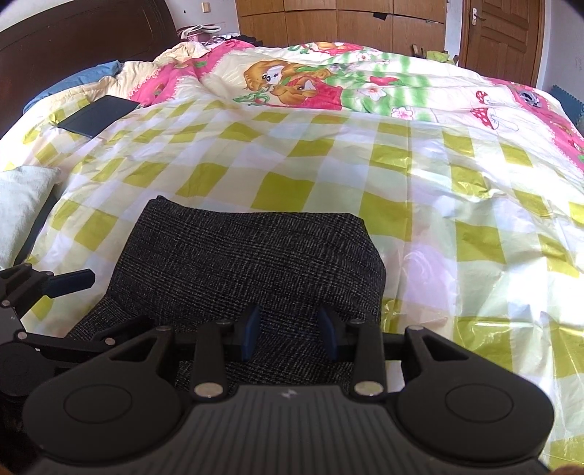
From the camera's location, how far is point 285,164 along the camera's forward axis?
0.32m

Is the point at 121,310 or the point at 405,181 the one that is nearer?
the point at 121,310

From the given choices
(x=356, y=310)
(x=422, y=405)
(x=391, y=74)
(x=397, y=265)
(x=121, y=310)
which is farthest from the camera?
(x=391, y=74)

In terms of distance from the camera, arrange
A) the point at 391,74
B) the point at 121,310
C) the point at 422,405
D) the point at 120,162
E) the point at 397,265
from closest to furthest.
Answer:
1. the point at 422,405
2. the point at 121,310
3. the point at 397,265
4. the point at 120,162
5. the point at 391,74

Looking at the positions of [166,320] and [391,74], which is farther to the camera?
[391,74]

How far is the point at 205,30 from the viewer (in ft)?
3.87

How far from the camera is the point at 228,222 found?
20.2cm

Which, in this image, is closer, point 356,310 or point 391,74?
point 356,310

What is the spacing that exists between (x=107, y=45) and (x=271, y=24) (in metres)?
1.50

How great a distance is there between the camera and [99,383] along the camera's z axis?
1.88 inches

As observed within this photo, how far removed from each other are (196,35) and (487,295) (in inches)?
68.30

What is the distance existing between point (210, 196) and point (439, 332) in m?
0.27

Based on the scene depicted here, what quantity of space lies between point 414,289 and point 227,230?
157 mm

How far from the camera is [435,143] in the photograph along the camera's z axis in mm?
350

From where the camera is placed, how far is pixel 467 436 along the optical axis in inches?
1.36

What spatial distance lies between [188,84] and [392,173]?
61.4cm

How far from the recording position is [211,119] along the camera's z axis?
1.383 feet

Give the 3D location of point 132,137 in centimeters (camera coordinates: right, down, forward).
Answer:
(-31.5, -21.4, 45.1)

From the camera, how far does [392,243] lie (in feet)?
0.77

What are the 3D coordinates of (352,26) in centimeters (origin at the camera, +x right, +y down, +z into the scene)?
(48.6, -164.5, 151.9)

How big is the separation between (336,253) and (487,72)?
9.596ft

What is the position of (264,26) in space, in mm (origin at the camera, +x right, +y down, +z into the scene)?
(-204, -1805, 1720)

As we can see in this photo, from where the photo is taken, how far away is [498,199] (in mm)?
260
